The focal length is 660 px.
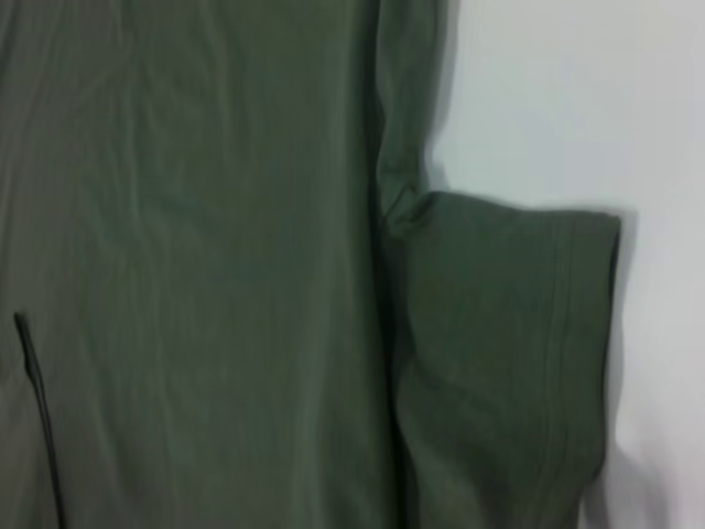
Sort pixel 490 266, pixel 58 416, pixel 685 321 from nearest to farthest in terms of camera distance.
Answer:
pixel 685 321 < pixel 490 266 < pixel 58 416

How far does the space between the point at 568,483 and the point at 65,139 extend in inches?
17.46

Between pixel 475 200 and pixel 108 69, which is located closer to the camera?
pixel 475 200

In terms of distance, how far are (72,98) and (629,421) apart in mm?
465

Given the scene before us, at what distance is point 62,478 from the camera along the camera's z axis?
0.427 metres

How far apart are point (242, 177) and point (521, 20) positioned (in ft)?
0.544

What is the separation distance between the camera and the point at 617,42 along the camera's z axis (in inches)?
9.22

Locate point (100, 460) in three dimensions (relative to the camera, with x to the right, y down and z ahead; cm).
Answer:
(-15.3, 11.5, 40.1)

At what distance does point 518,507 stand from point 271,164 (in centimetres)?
20.3

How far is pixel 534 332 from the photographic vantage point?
9.20 inches

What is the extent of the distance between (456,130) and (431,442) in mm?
124

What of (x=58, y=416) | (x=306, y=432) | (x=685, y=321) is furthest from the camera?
(x=58, y=416)

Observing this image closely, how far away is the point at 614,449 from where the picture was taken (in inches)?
8.36

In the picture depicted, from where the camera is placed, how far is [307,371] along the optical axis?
11.88 inches

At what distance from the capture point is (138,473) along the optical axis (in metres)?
0.373

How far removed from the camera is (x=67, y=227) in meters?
0.482

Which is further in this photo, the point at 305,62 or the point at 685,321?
the point at 305,62

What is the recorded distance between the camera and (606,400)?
0.711 ft

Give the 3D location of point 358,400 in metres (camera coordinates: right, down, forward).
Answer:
(0.000, 0.056, 0.278)

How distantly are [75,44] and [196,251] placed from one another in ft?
0.857

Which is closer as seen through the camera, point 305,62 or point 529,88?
point 529,88

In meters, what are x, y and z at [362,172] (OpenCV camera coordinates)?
(0.002, -0.041, 0.293)

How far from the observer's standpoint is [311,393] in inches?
11.72
